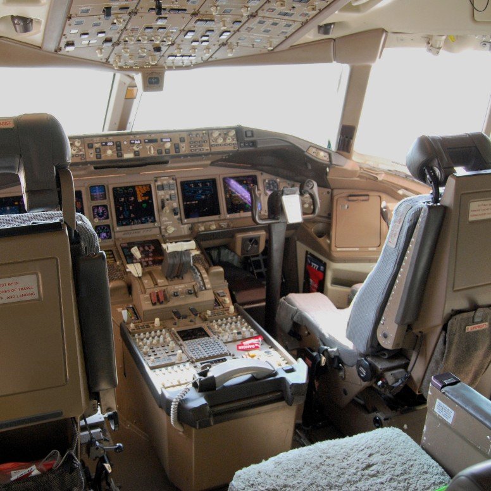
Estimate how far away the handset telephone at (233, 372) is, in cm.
223.2
